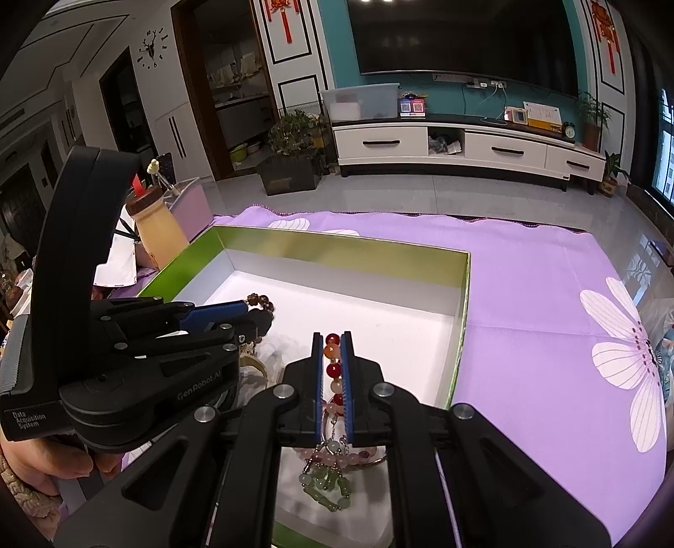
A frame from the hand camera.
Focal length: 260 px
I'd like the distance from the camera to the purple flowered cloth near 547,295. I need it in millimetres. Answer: 207
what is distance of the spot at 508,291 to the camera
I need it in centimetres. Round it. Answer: 23
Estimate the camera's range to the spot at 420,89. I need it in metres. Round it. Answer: 1.40
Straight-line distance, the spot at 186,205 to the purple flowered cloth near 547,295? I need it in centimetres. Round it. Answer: 56
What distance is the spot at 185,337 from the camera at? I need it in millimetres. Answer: 109
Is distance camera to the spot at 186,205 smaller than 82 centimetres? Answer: Yes.
